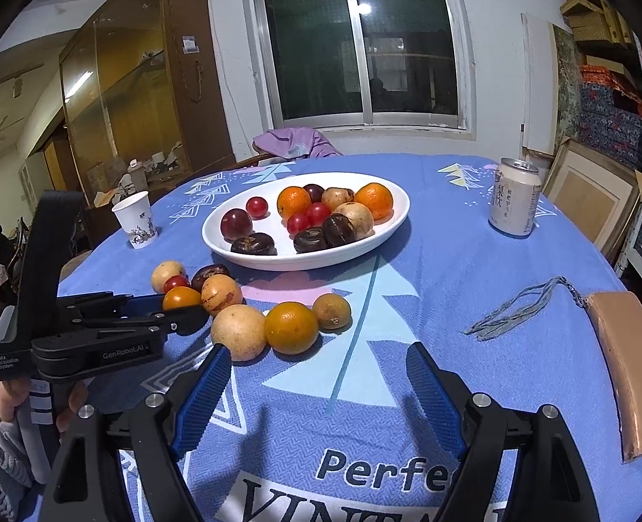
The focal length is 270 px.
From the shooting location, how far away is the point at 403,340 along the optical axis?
0.588 ft

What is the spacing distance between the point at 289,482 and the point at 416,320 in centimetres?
14.6

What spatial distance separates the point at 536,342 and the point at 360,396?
0.144 metres

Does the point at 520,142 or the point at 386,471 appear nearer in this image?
the point at 386,471

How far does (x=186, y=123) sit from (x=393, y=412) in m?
1.385

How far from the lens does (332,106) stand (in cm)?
135.7

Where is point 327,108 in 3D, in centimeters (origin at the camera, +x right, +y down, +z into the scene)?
(3.8, -88.8, 136.9)

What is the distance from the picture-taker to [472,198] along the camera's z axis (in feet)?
1.210

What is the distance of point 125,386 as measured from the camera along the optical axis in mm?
161

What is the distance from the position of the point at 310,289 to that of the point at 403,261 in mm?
97

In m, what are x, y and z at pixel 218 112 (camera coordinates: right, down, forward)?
(-0.580, -0.855, 1.268)

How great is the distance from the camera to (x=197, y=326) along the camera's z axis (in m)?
0.191

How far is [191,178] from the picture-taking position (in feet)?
3.717

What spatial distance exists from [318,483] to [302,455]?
2.0cm

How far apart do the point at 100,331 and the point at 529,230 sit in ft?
1.401

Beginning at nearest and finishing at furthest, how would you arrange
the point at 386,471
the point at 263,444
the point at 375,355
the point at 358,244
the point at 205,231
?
the point at 386,471, the point at 263,444, the point at 375,355, the point at 358,244, the point at 205,231

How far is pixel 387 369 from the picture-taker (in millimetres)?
160

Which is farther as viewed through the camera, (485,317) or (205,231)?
(205,231)

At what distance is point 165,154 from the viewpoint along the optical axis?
1360mm

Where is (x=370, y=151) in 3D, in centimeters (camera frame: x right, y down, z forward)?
(26.7, -59.2, 133.8)

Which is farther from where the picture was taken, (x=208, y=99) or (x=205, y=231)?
(x=208, y=99)

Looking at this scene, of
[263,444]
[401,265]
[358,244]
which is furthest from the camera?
[401,265]

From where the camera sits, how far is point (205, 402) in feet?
0.254
